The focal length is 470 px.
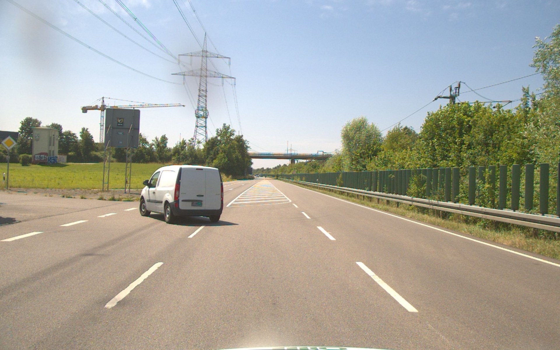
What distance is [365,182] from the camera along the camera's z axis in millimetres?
31424

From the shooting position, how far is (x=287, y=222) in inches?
624

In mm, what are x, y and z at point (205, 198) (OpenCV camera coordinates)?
(-2442, 763, 14514)

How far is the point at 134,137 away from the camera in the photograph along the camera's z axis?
32.1 m

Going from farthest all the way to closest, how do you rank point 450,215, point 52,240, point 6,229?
point 450,215
point 6,229
point 52,240

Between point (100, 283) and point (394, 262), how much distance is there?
4.97 meters

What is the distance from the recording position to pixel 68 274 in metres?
7.19

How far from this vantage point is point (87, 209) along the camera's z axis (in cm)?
1865

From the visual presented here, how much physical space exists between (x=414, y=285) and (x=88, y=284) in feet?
15.1

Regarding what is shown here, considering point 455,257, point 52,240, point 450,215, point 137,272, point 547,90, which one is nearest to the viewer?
point 137,272

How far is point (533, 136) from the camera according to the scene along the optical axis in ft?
52.7

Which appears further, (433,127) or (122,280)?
(433,127)

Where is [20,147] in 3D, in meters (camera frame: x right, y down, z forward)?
(-15.06, -1.33, 26.89)

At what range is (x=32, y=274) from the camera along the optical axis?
281 inches

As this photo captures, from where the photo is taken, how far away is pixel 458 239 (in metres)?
12.0

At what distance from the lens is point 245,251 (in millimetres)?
9543

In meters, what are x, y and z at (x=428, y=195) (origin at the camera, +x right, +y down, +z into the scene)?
(5.68, 0.89, 18.64)

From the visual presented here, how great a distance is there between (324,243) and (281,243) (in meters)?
0.98

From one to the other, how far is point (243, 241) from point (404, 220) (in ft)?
27.8

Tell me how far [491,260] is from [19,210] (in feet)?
51.8

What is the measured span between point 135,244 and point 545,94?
13850 mm

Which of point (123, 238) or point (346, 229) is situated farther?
point (346, 229)

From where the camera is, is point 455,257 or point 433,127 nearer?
point 455,257
